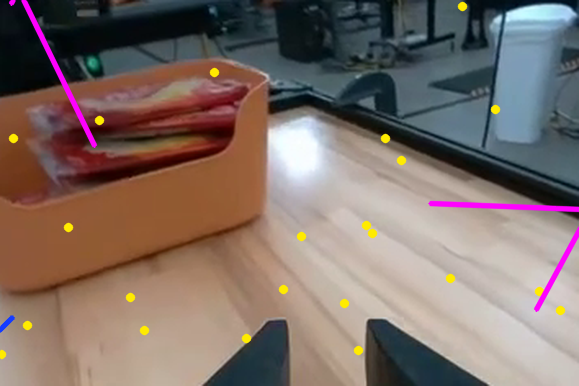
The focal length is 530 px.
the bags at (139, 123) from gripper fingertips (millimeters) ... 361
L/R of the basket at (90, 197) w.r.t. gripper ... left
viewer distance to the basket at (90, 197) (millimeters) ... 386
